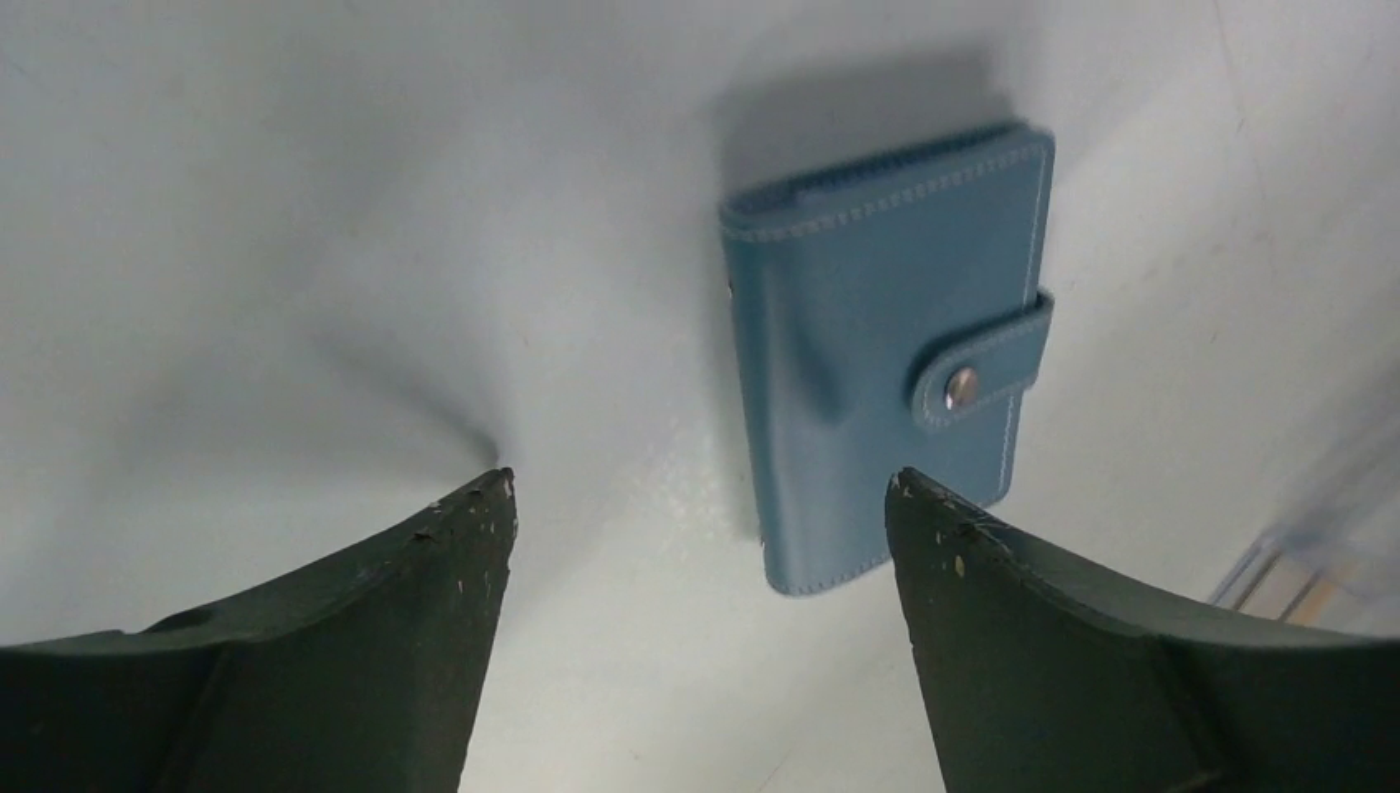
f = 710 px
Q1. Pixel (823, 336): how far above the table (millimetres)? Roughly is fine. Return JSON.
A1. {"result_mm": 19}

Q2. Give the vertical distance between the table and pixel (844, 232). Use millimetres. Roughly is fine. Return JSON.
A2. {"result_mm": 19}

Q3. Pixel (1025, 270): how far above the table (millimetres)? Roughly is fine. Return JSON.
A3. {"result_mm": 18}

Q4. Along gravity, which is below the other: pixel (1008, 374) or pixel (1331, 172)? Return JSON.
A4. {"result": "pixel (1331, 172)"}

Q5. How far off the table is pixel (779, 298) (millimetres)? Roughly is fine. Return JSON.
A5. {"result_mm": 19}

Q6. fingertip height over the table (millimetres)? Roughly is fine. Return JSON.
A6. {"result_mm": 20}

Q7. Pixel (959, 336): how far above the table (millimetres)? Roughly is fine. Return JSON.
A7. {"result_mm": 19}

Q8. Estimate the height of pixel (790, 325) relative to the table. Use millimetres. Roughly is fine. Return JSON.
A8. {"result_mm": 19}

